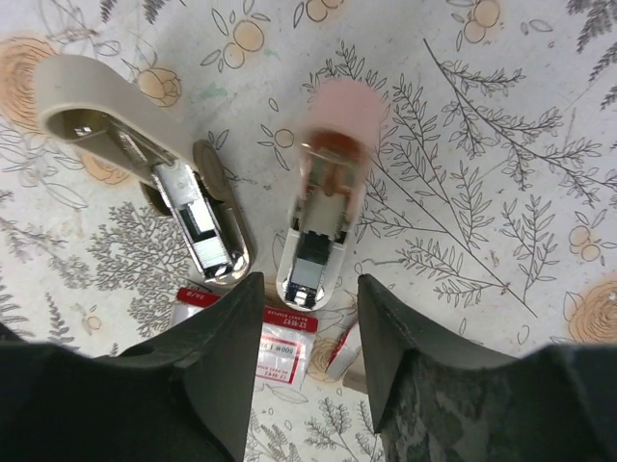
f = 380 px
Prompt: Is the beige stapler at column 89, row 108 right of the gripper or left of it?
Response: left

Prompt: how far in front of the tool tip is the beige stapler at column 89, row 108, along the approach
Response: about 0.6 centimetres

